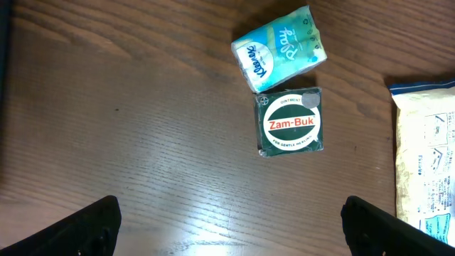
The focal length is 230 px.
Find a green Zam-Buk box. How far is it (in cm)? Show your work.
Location: (288, 109)
Endpoints: (257, 126), (321, 118)
Span in the image = √((321 - 257)² + (126 - 118)²) = 64 px
Real span ≈ 6.3 cm
Depth = focal length × real span / span in the image = 230 × 6.3 / 64 = 22.6 cm
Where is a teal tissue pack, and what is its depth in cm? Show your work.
Location: (279, 52)
Endpoints: (241, 69), (318, 32)
Span in the image = √((318 - 241)² + (69 - 32)²) = 85 px
Real span ≈ 7.6 cm
Depth = focal length × real span / span in the image = 230 × 7.6 / 85 = 20.6 cm
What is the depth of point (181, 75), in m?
0.234
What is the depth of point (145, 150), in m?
0.249
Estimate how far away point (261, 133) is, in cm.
22.5
